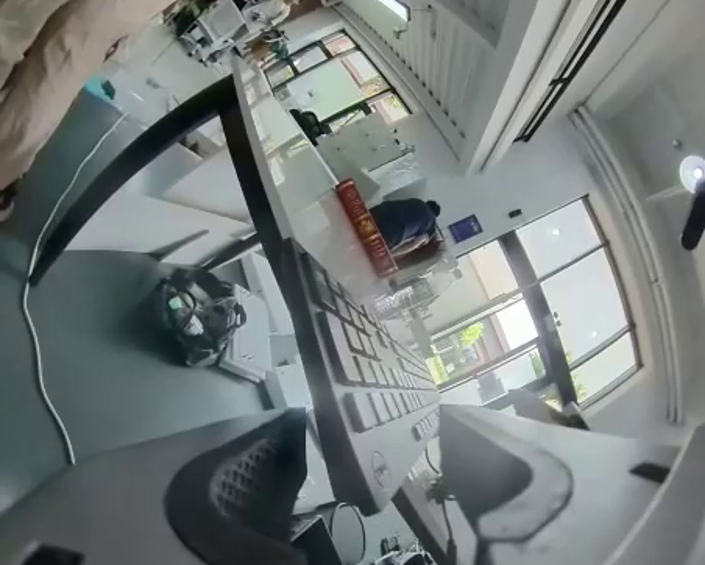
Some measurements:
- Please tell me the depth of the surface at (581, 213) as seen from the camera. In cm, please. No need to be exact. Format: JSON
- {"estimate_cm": 260}
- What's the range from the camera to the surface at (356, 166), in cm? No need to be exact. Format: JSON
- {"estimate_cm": 286}
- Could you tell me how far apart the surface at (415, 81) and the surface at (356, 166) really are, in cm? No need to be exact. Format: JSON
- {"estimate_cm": 159}
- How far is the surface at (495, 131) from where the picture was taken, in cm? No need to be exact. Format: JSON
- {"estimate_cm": 192}
